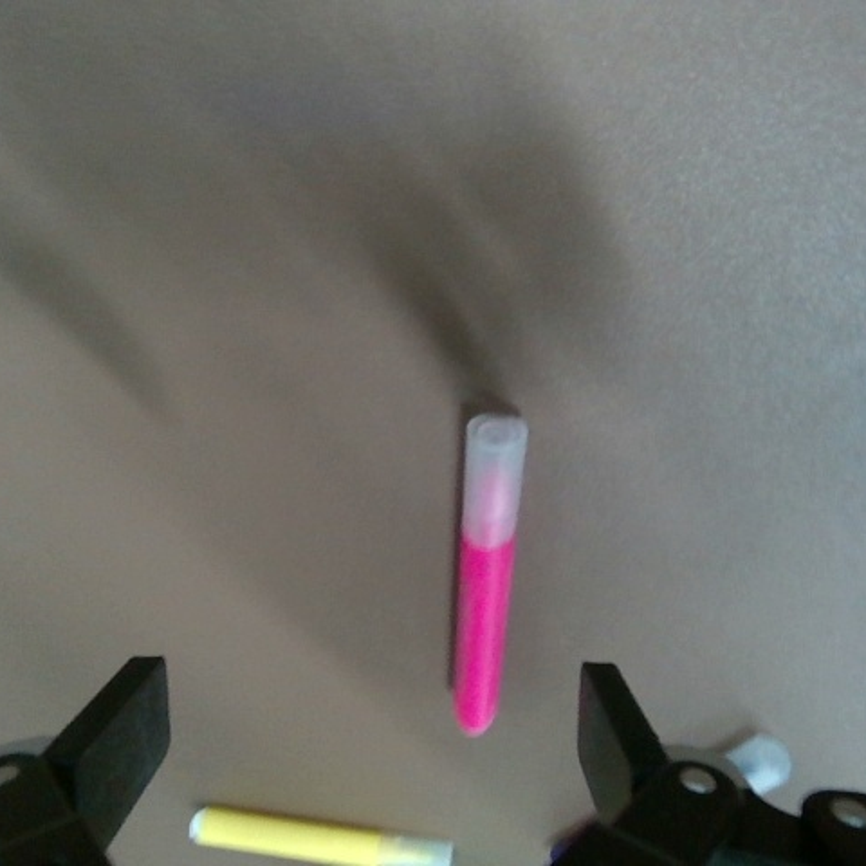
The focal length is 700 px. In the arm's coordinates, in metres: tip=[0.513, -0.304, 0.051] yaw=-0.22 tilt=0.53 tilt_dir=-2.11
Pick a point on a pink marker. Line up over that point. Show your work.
Pink marker: at (495, 437)
Going straight down, the gripper lands at: (417, 541)
Gap right in the image ≈ 0.022 m
Gap up in the image ≈ 0.045 m
Image right, in the arm's axes = (cos(yaw), sin(yaw)) = (cos(-0.22), sin(-0.22)) = (0.976, -0.218)
Image up, in the arm's axes = (-sin(yaw), cos(yaw)) = (0.218, 0.976)
Move = gap right * image right + gap up * image up = 0.022 * (0.976, -0.218) + 0.045 * (0.218, 0.976) = (0.031, 0.039) m
Goal = tip + move = (0.513, -0.304) + (0.031, 0.039) = (0.544, -0.265) m
Length of the move = sqrt(0.031^2 + 0.039^2) = 0.050 m
Lined up before the move (within 0.02 m)? 0.050 >= 0.02, so no
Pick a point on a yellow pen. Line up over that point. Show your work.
Yellow pen: at (307, 839)
Going straight down, the gripper lands at: (417, 541)
Gap right in the image ≈ -0.058 m
Gap up in the image ≈ -0.205 m
Image right, in the arm's axes = (cos(yaw), sin(yaw)) = (cos(-0.22), sin(-0.22)) = (0.976, -0.218)
Image up, in the arm's axes = (-sin(yaw), cos(yaw)) = (0.218, 0.976)
Move = gap right * image right + gap up * image up = -0.058 * (0.976, -0.218) + (-0.205) * (0.218, 0.976) = (-0.101, -0.187) m
Goal = tip + move = (0.513, -0.304) + (-0.101, -0.187) = (0.412, -0.491) m
Length of the move = sqrt((-0.101)^2 + (-0.187)^2) = 0.213 m
Lined up before the move (within 0.02 m)? 0.213 >= 0.02, so no
